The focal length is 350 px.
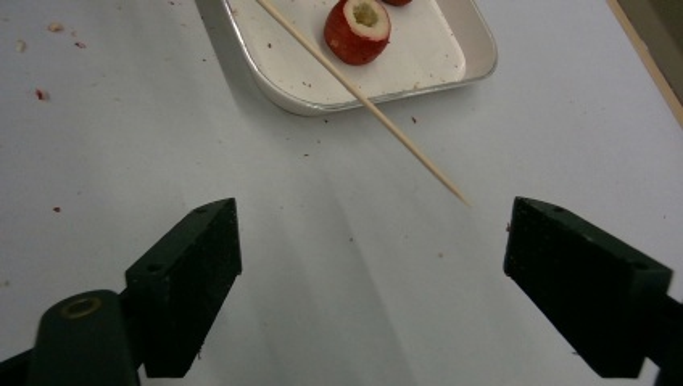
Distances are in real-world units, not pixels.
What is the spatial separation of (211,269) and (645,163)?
329 mm

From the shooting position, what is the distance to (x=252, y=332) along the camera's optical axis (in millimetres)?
121

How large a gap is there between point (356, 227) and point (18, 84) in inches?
5.11

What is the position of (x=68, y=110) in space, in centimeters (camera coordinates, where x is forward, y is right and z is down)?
(12.0, -9.4, -2.8)

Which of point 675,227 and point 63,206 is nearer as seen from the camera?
point 63,206

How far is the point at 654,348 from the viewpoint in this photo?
61mm

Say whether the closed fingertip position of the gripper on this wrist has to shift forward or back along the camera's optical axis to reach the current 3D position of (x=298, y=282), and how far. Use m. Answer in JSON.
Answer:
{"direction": "forward", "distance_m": 0.021}

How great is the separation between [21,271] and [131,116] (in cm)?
5.9

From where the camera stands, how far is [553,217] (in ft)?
0.257

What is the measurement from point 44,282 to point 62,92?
6.5cm

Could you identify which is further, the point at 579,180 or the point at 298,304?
the point at 579,180

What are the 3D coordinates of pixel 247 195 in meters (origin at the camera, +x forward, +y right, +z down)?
(0.136, -0.036, 0.001)

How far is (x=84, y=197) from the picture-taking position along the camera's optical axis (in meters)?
0.114

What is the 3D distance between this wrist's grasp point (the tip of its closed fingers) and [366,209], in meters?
0.043

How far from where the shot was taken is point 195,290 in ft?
0.234

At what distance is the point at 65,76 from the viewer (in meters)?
0.123

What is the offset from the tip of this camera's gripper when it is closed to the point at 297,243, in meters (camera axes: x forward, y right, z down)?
(0.025, -0.026, 0.014)

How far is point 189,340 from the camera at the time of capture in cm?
6.8

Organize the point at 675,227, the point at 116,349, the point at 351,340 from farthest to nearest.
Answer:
the point at 675,227 → the point at 351,340 → the point at 116,349

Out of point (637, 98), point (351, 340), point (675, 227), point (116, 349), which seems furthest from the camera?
point (637, 98)

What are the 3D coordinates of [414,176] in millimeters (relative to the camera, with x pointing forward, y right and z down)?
(172, 36, -8)

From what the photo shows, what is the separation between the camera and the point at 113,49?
0.435ft

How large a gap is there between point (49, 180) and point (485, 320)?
180mm

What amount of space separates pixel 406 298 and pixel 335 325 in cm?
3.4

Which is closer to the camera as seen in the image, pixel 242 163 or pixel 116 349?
pixel 116 349

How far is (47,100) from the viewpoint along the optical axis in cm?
11.8

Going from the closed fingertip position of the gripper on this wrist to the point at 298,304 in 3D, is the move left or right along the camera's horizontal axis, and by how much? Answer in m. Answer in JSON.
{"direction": "left", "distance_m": 0.024}
